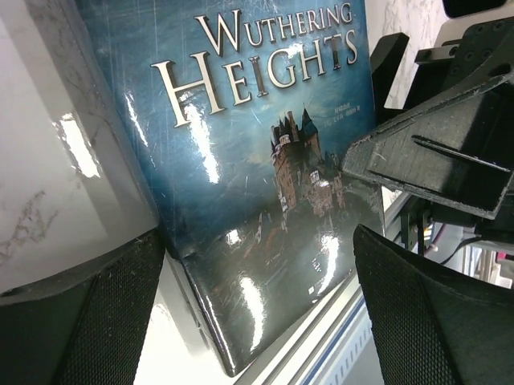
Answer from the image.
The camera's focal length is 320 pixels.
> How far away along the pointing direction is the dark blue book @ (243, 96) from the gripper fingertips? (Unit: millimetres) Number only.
37
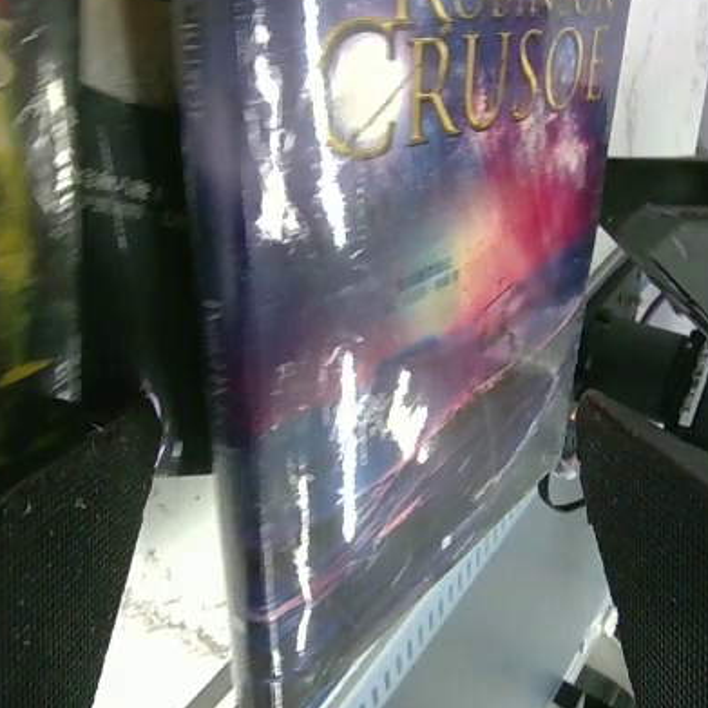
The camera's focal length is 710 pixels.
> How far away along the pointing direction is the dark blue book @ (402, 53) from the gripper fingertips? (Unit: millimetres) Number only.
43
